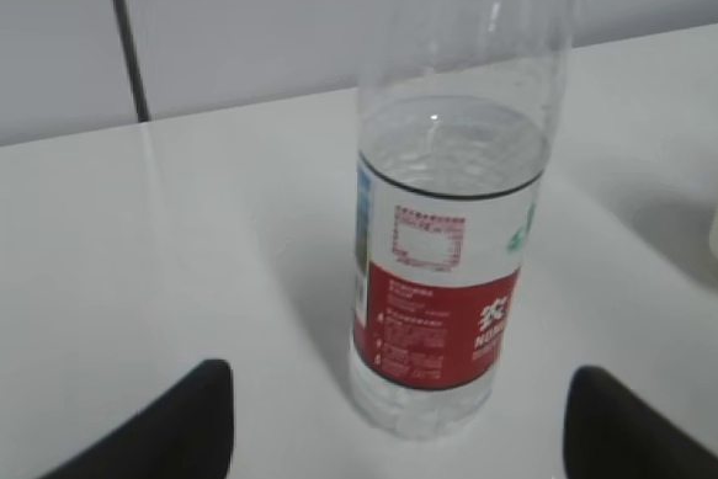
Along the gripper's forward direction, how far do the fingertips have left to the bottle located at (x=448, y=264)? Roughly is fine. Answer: 7 centimeters.
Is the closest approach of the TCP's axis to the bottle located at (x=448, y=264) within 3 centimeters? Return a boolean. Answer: True
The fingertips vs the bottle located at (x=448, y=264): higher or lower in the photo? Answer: Lower.
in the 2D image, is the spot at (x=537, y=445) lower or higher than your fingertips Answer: Lower.
